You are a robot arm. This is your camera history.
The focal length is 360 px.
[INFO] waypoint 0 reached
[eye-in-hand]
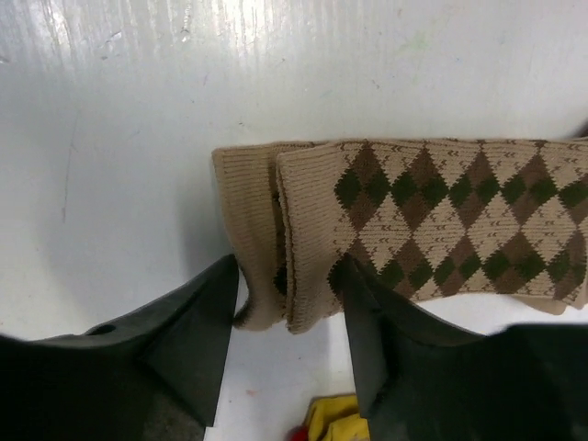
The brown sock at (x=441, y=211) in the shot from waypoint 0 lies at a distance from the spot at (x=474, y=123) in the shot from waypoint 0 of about 4.1 cm.
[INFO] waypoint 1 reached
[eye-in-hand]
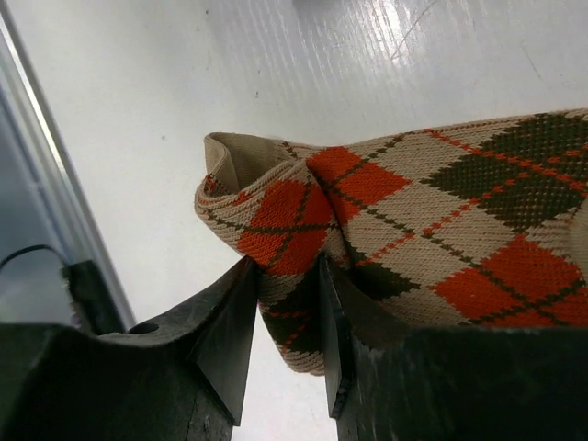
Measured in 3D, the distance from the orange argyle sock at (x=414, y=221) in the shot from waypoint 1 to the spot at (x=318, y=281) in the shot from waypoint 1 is 4.3 cm.
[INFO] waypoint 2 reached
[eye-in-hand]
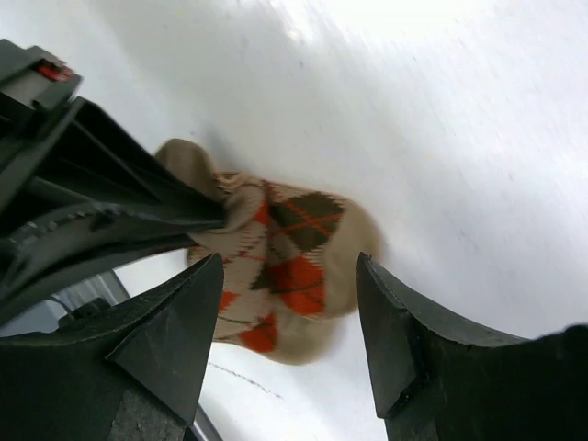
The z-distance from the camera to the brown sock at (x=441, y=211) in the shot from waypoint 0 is 15.8 cm.
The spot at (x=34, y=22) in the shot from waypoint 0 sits 10.8 cm from the camera.
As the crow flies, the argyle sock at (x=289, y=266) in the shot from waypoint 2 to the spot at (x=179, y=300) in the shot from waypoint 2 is 10.9 cm.
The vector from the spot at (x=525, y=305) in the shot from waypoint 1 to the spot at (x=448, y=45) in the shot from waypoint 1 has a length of 8.5 cm.
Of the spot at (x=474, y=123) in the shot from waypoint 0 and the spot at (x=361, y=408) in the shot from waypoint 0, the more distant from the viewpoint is the spot at (x=474, y=123) in the shot from waypoint 0.
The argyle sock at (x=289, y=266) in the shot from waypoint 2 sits 20.3 cm from the camera.
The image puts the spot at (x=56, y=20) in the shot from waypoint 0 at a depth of 10.9 cm.
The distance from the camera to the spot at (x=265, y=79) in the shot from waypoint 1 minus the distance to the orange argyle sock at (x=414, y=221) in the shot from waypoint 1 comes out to 3.0 cm.
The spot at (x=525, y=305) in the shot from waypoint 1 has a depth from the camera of 11.2 cm.
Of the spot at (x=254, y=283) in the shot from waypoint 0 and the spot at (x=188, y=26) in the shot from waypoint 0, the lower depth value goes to the spot at (x=188, y=26) in the shot from waypoint 0.
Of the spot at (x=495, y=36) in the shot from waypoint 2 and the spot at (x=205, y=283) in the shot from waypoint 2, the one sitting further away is the spot at (x=495, y=36) in the shot from waypoint 2.
